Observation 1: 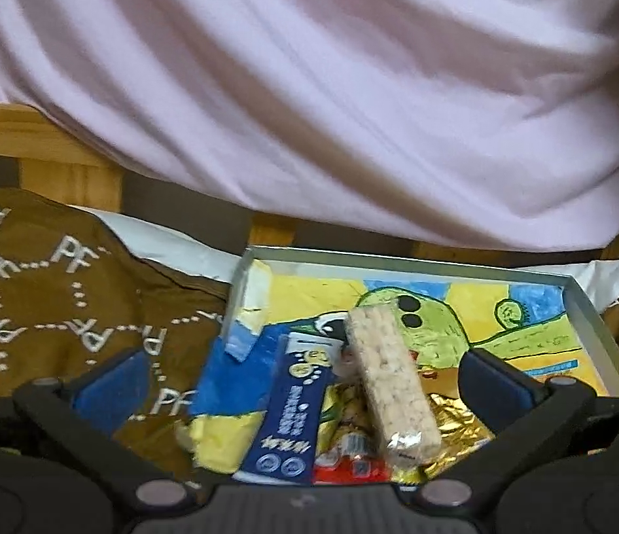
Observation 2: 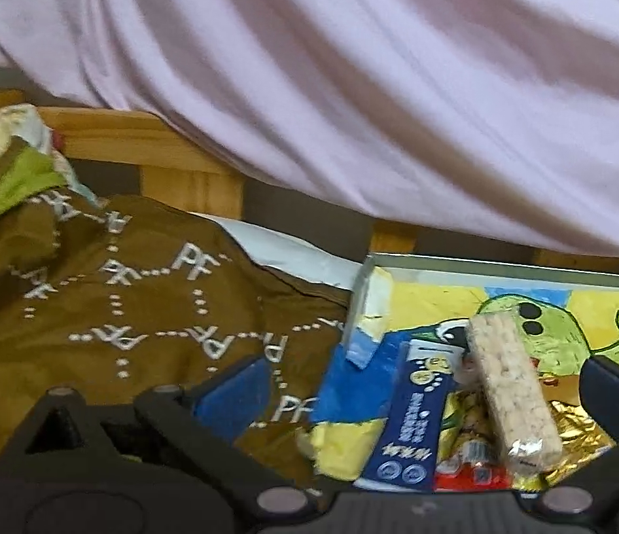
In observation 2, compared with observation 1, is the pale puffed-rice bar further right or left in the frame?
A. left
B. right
B
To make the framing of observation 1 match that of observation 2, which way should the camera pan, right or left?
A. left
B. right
A
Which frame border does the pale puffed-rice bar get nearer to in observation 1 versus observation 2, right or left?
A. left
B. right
A
